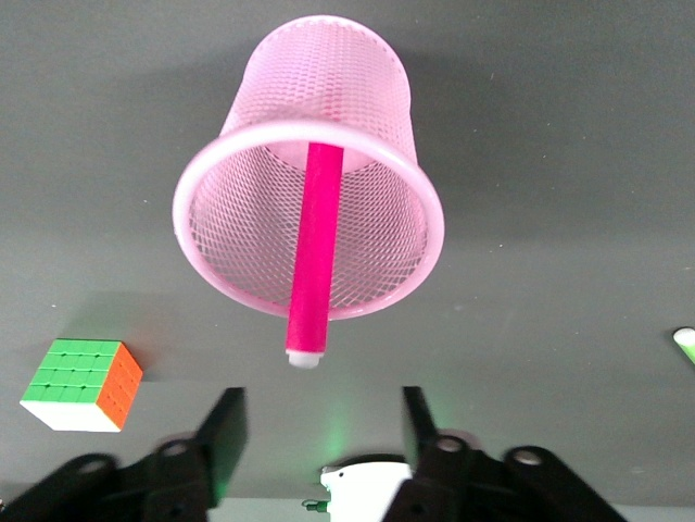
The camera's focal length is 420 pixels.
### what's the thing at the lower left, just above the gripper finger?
a puzzle cube

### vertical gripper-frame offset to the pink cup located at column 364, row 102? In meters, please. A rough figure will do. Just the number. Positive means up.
+0.12

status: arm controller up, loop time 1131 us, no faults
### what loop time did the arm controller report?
1131 us

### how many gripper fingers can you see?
two

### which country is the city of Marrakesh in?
Marrakesh is in Morocco.

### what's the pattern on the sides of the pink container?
mesh

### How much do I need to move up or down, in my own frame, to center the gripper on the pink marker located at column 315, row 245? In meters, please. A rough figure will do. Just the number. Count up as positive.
+0.07

